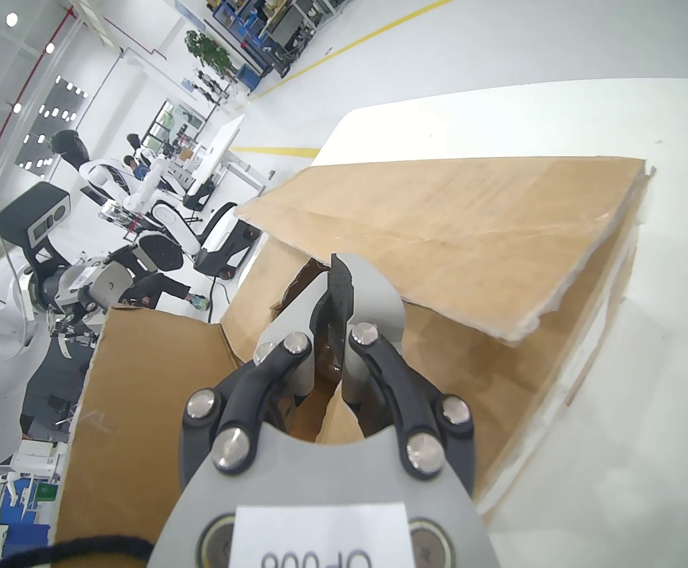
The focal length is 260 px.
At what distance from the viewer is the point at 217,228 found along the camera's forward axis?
2096 millimetres

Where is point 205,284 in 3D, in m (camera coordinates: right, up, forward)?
(-1.306, -0.119, 2.578)

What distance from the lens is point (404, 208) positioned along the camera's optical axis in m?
0.163

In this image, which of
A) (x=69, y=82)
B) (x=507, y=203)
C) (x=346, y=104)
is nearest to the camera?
(x=507, y=203)

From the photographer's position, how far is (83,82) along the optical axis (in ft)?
15.075

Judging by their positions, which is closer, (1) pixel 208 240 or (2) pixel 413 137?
(2) pixel 413 137

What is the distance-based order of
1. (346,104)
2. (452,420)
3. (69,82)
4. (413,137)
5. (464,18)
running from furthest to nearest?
(69,82) → (346,104) → (464,18) → (413,137) → (452,420)

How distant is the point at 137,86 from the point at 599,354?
24.448 feet

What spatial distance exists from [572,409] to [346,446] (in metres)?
0.241

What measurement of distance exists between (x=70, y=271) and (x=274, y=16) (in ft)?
17.280

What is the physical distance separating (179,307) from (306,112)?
8.101ft

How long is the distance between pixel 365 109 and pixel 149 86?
6.827m

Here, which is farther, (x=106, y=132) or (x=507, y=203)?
(x=106, y=132)

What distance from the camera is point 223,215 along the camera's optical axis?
83.87 inches

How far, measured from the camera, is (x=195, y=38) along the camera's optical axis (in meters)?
4.468

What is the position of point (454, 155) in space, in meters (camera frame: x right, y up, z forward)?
(0.182, 0.177, 0.380)

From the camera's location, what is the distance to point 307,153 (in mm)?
2358

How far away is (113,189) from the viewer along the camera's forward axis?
1.580 meters

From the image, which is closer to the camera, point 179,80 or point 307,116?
point 307,116

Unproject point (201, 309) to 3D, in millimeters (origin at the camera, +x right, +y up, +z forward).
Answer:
(-1248, -340, 2379)

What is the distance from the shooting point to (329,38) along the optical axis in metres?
3.463

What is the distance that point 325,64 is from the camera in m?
3.073

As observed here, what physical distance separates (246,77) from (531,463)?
648.9 cm
